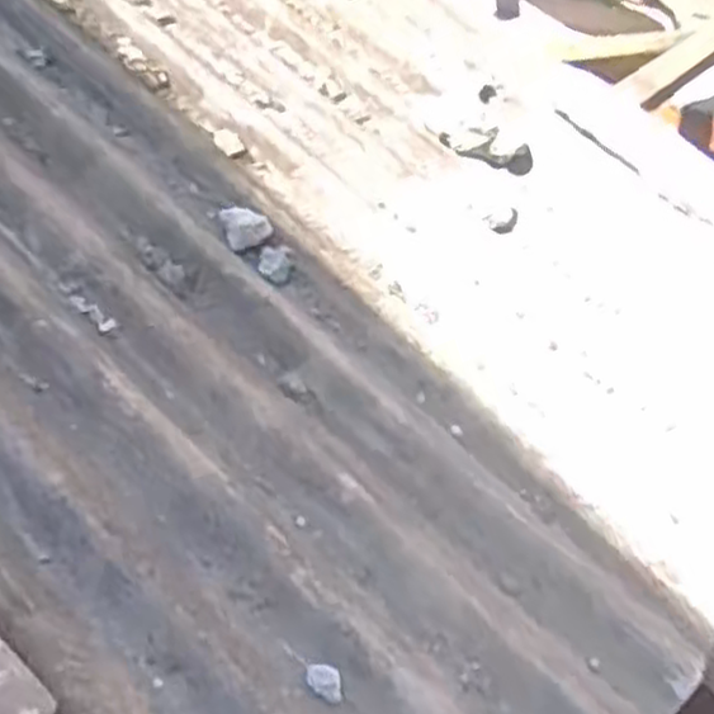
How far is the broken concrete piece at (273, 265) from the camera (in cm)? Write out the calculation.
Edge pixels: (276, 245), (276, 285)
Actual size ≈ 3.5 cm
Apparent size = 285 − 245 = 40 px
Focal length ≈ 950 px
Depth = focal length × actual size ÷ apparent size = 950 × 3.5 ÷ 40 = 83.1 cm
